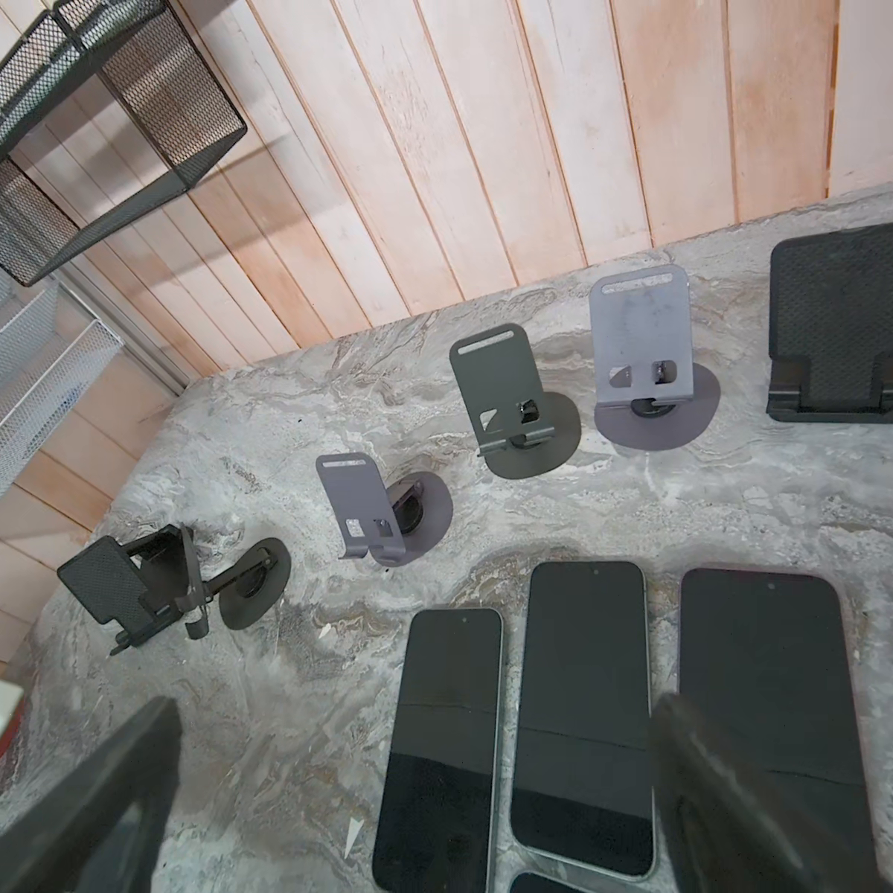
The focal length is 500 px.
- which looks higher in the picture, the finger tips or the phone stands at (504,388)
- the phone stands at (504,388)
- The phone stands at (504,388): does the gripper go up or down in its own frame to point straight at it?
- down
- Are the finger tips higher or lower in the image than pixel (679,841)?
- higher
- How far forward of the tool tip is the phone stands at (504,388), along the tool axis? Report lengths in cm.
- about 28.1 cm
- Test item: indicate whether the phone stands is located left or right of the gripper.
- right
